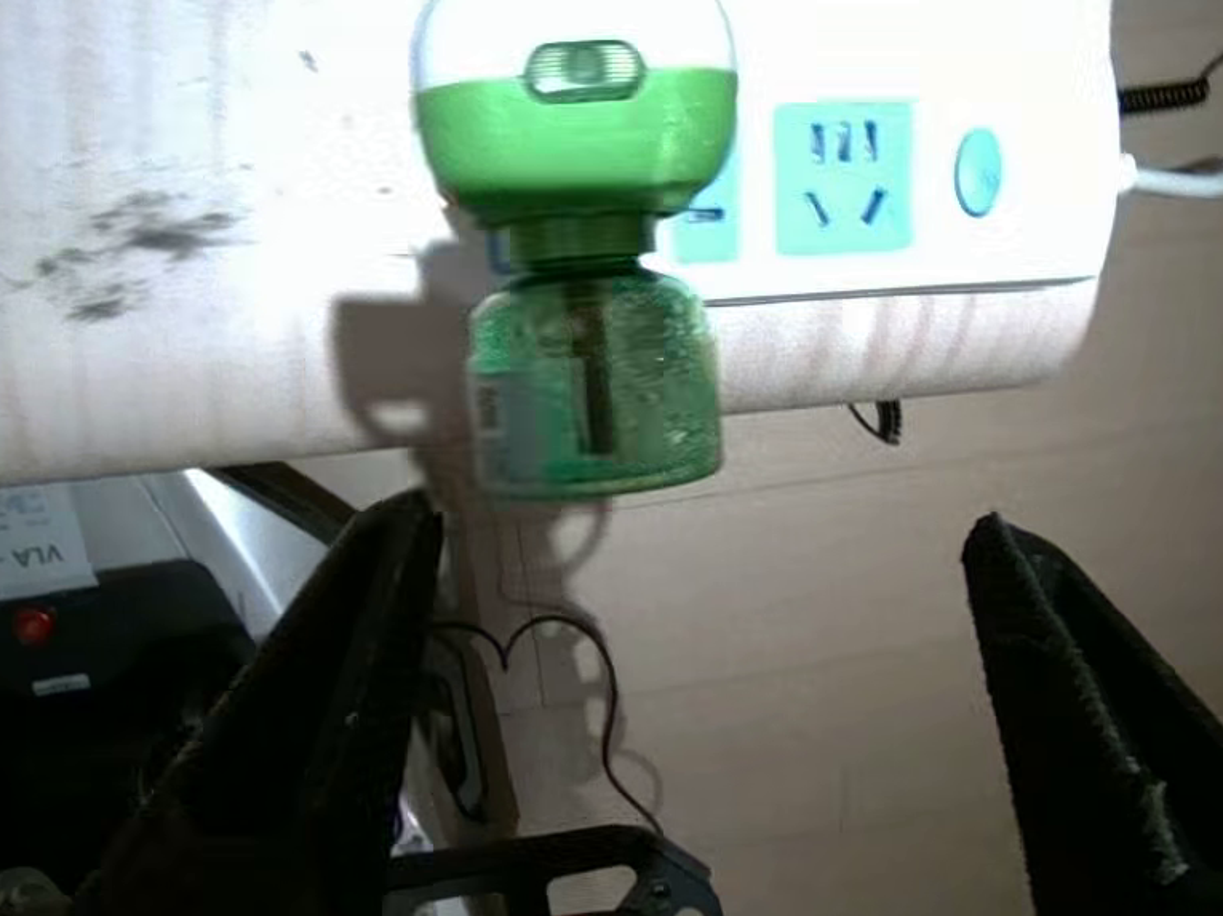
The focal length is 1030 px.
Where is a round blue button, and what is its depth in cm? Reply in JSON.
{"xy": [977, 162], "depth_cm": 25.9}
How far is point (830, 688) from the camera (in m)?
1.15
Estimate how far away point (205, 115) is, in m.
0.24
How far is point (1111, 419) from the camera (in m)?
1.09
